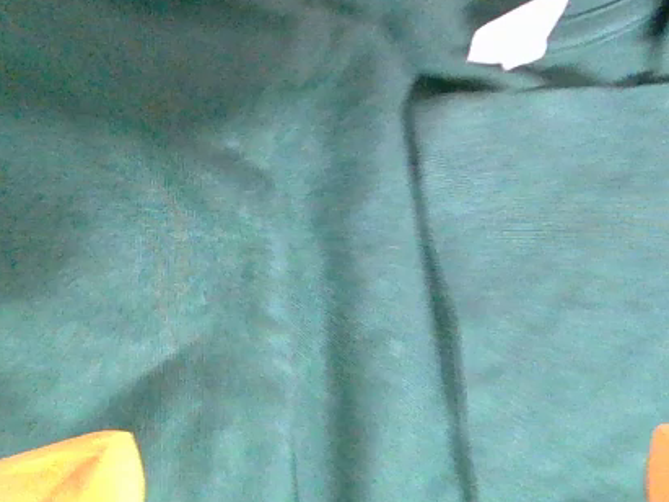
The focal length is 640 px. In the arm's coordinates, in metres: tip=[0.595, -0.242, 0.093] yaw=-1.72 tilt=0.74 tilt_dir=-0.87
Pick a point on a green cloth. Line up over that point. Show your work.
Green cloth: at (393, 292)
Spot straight below the gripper: (252, 391)
Gap right in the image: about 0.038 m
Gap up in the image: about 0.022 m
Image right, in the arm's axes = (cos(yaw), sin(yaw)) = (cos(-1.72), sin(-1.72)) = (-0.149, -0.989)
Image up, in the arm's axes = (-sin(yaw), cos(yaw)) = (0.989, -0.149)
Move = gap right * image right + gap up * image up = 0.038 * (-0.149, -0.989) + 0.022 * (0.989, -0.149) = (0.016, -0.041) m
New position = tip + move = (0.595, -0.242) + (0.016, -0.041) = (0.611, -0.283) m
Distance to move = sqrt(0.016^2 + (-0.041)^2) = 0.044 m
Lined up before moving (within 0.02 m)? 0.044 >= 0.02, so no
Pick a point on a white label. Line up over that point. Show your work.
White label: at (515, 39)
Spot straight below the gripper: (252, 391)
Gap right in the image: about 0.080 m
Gap up in the image: about 0.096 m
Image right, in the arm's axes = (cos(yaw), sin(yaw)) = (cos(-1.72), sin(-1.72)) = (-0.149, -0.989)
Image up, in the arm's axes = (-sin(yaw), cos(yaw)) = (0.989, -0.149)
Move = gap right * image right + gap up * image up = 0.080 * (-0.149, -0.989) + 0.096 * (0.989, -0.149) = (0.083, -0.093) m
New position = tip + move = (0.595, -0.242) + (0.083, -0.093) = (0.678, -0.335) m
Distance to move = sqrt(0.083^2 + (-0.093)^2) = 0.125 m
Lined up before moving (within 0.02 m)? 0.125 >= 0.02, so no
